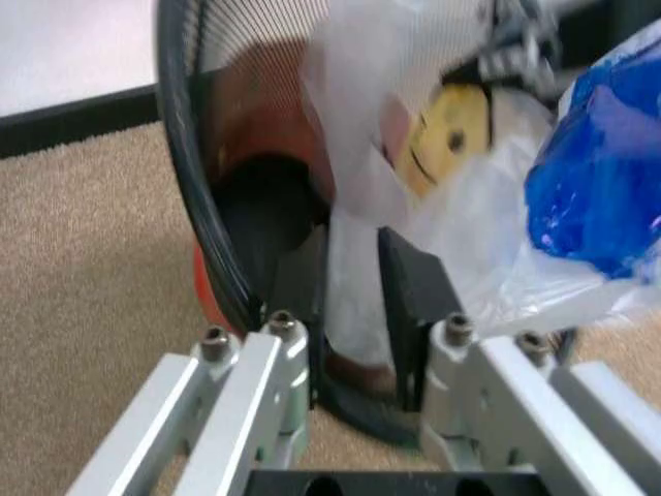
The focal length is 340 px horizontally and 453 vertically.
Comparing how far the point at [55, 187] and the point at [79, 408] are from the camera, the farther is the point at [55, 187].
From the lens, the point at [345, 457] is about 375 millimeters away.
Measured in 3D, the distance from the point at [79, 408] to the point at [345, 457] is 308 millimeters.
